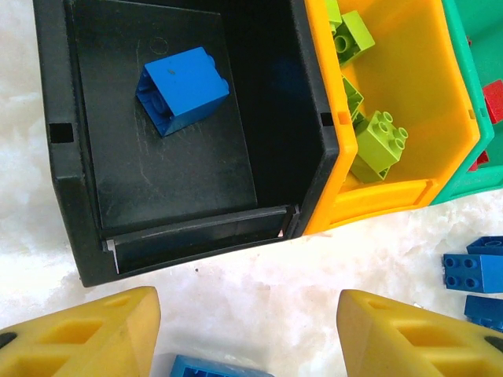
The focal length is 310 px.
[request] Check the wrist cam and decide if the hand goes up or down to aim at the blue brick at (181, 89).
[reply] Up
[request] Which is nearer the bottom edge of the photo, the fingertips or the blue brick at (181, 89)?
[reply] The fingertips
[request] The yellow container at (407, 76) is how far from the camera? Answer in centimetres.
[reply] 23.1 cm
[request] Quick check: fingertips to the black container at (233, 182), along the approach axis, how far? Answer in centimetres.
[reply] 11.9 cm
